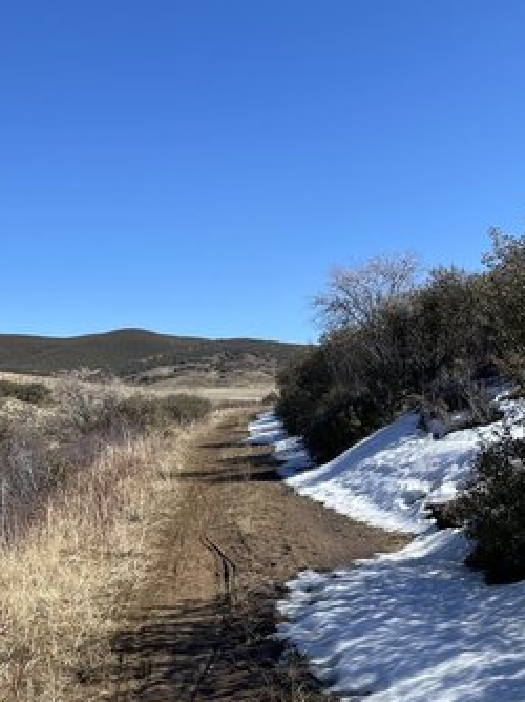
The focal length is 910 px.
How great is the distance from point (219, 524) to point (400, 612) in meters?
6.90

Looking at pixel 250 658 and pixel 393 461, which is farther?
pixel 393 461

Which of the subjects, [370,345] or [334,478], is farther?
[370,345]

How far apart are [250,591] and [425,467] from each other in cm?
754

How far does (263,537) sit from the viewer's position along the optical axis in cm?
1374

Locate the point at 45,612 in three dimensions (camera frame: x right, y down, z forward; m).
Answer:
(-2.08, 2.51, 8.78)

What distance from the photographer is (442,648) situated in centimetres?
716

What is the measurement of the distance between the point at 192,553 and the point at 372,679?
19.9 feet

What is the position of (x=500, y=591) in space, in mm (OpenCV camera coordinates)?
(2319, 2342, 8823)

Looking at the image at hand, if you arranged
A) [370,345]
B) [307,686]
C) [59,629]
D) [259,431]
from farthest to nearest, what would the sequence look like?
[259,431]
[370,345]
[59,629]
[307,686]

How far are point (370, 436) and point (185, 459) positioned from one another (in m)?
6.59

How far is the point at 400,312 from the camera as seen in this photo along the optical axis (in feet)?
85.4

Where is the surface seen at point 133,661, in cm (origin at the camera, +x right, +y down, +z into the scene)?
(-109, 262, 774)

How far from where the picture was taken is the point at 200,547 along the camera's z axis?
13.0m

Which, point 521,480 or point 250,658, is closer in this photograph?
point 250,658

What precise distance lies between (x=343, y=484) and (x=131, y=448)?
18.9 ft

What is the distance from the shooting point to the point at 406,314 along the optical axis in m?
25.7

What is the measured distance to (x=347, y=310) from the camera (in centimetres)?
2894

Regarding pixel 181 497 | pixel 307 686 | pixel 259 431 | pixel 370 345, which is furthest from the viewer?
pixel 259 431

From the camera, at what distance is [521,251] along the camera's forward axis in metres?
10.0

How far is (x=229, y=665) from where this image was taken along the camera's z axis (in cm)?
756

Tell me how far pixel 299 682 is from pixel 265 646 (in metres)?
1.08

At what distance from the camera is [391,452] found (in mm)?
19581
